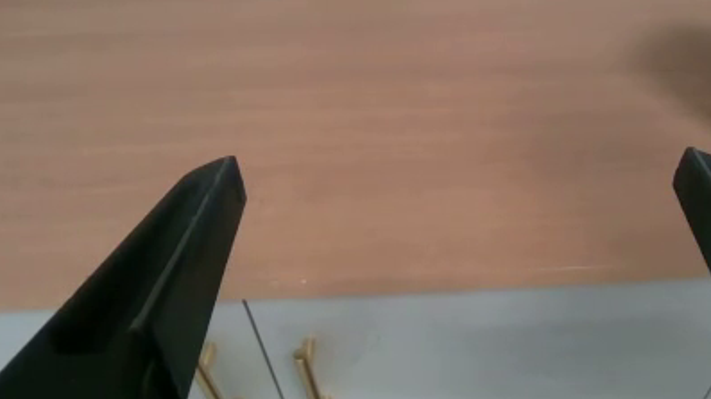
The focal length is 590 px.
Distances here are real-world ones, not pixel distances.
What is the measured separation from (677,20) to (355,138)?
1.396ft

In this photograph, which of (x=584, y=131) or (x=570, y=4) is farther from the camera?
(x=570, y=4)

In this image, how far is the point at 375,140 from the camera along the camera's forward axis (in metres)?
0.507

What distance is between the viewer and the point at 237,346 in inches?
17.89

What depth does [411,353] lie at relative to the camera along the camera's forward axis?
463 mm

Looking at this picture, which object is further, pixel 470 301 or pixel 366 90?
pixel 366 90

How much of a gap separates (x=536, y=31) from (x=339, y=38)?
0.726 feet

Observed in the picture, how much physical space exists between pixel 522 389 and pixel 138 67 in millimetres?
500

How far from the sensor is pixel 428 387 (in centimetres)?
51.2

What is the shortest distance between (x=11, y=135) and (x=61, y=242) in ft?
0.551

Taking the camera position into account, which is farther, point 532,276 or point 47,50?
point 47,50

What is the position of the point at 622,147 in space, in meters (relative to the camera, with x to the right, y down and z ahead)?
(0.228, -0.045, 0.476)

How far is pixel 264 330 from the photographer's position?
0.436 m

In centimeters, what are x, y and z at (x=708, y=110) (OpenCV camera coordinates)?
(32.7, -8.4, 50.6)

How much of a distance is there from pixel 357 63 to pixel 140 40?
251 mm

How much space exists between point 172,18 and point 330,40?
0.202 m

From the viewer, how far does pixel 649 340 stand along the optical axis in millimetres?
457

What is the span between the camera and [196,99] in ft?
1.886

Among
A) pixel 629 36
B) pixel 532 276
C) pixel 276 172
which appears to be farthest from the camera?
pixel 629 36

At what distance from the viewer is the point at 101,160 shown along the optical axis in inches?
20.35

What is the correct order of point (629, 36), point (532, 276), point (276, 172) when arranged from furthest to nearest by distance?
1. point (629, 36)
2. point (276, 172)
3. point (532, 276)

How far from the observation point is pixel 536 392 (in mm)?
525

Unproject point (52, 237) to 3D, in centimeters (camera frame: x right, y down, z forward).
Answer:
(-22.2, 2.8, 45.3)
